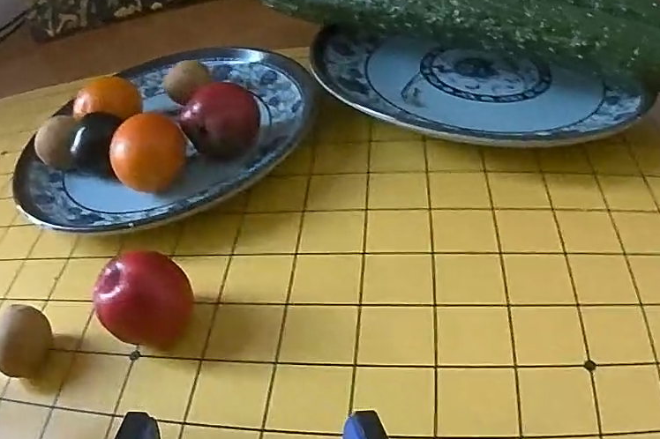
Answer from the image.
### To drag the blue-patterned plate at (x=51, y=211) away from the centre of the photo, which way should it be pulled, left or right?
left

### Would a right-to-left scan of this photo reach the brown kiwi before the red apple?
no

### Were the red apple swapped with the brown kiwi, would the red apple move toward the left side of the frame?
yes

